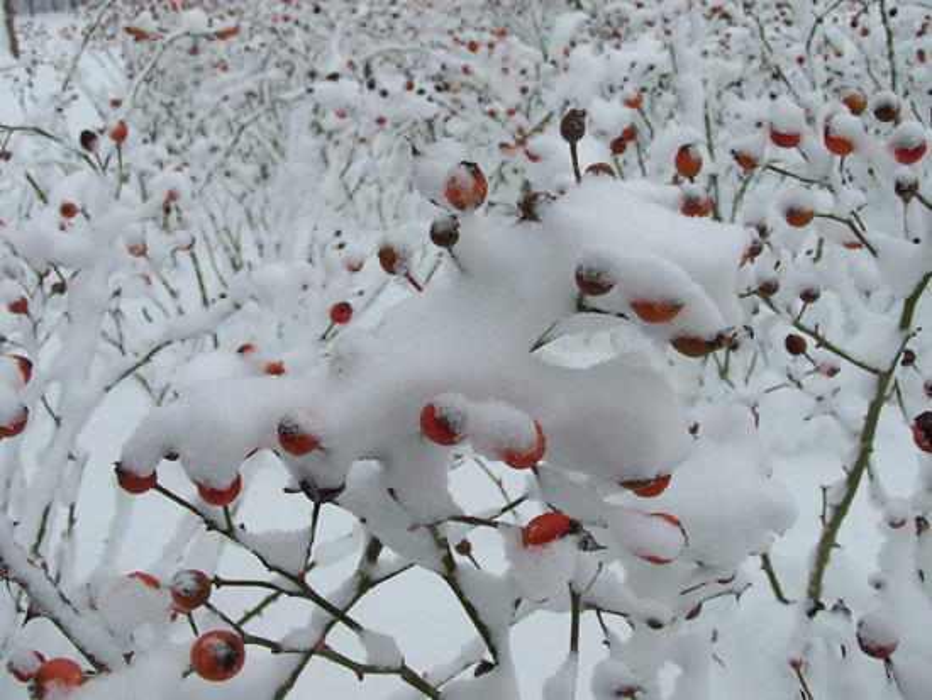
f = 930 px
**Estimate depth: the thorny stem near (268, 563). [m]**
Estimated at 0.257 m.

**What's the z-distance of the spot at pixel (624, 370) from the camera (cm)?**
Around 22.7 cm.

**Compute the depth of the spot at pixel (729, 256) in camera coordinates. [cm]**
I'd estimate 22.0 cm.

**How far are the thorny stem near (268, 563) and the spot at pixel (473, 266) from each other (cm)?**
They're about 10.3 cm apart.

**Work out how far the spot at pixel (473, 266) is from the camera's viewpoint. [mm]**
Its depth is about 227 mm.

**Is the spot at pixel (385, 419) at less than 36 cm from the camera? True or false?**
True

